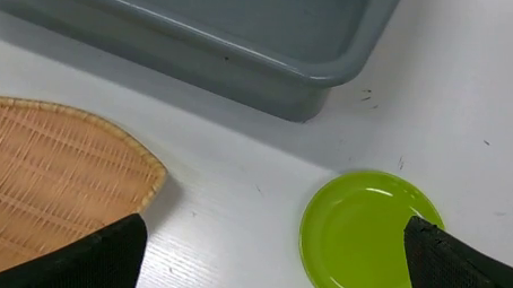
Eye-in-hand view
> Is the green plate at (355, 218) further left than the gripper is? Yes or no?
no
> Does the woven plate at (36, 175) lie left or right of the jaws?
Pretty sure it's left.
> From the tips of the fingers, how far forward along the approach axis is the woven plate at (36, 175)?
Roughly 19.9 centimeters.
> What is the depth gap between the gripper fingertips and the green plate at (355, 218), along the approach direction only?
17.4 centimeters ahead.
